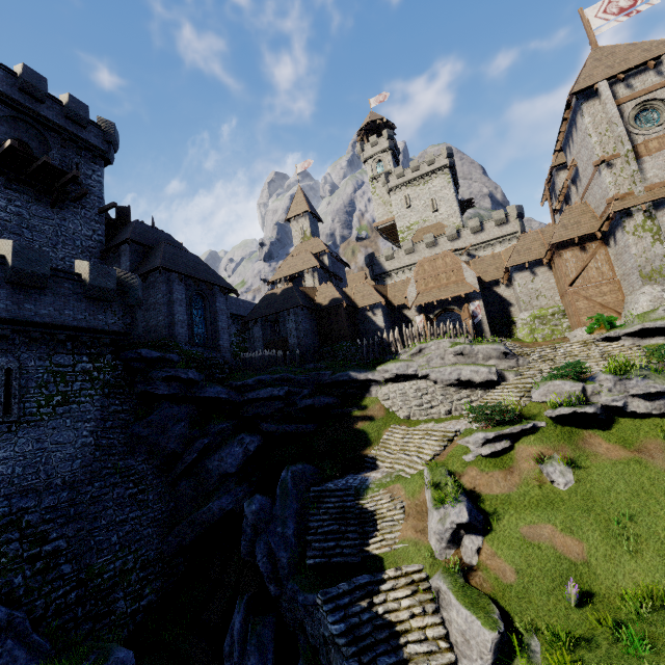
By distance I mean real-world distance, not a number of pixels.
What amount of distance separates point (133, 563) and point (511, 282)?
33.9 meters

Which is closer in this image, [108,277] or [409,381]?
[108,277]

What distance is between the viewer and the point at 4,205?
19.7 metres

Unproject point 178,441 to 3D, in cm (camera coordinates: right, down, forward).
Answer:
(-865, 609, 1864)

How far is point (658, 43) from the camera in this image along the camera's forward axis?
2177cm

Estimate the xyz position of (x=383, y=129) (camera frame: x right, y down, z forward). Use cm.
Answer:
(997, -3937, 6444)

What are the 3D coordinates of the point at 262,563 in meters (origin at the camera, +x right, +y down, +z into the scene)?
(-3.07, 10.11, 14.54)

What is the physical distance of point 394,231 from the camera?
58.7m

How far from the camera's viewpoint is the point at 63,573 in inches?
527

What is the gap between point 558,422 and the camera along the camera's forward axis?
586 inches

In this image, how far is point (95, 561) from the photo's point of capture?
1451 centimetres

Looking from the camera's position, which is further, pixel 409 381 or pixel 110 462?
pixel 409 381

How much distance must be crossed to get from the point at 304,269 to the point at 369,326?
1022cm

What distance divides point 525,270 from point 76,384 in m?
32.4

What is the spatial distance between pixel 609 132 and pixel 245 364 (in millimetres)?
29985

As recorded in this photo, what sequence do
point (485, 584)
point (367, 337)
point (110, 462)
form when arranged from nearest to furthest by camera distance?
1. point (485, 584)
2. point (110, 462)
3. point (367, 337)

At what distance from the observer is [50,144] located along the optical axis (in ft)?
74.4

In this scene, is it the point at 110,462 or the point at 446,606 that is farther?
the point at 110,462

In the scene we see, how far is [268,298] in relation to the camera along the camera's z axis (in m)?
33.8

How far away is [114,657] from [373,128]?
75.2 metres

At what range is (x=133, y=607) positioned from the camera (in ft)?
49.1

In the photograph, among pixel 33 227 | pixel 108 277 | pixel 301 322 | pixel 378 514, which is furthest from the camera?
pixel 301 322

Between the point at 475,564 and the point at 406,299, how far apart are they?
80.4 feet
